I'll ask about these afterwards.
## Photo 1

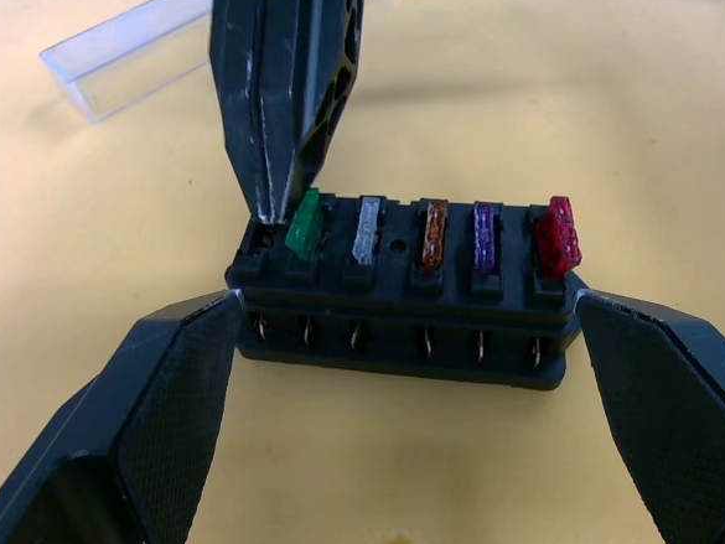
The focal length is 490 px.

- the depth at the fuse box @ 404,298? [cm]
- Maybe 12.4 cm.
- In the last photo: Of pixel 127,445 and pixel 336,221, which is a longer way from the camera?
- Probably pixel 336,221.
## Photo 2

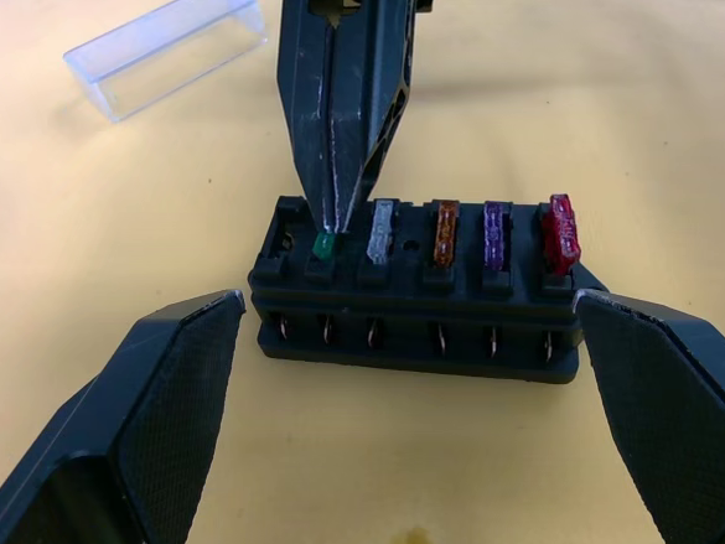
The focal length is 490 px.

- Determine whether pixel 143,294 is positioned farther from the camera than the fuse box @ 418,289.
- yes
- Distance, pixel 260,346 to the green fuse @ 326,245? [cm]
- Straight line: 3.9 cm.
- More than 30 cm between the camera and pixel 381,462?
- no
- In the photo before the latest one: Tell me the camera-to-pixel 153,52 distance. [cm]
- It's about 24.4 cm away.
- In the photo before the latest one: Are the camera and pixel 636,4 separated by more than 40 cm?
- no
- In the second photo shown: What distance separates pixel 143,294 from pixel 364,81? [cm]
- 11.1 cm or so.
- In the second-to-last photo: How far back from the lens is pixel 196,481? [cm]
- Roughly 7.8 cm.
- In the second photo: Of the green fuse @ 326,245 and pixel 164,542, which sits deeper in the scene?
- The more distant is the green fuse @ 326,245.
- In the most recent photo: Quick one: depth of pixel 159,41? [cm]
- Depth: 24.0 cm.
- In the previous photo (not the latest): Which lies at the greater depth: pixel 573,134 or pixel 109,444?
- pixel 573,134
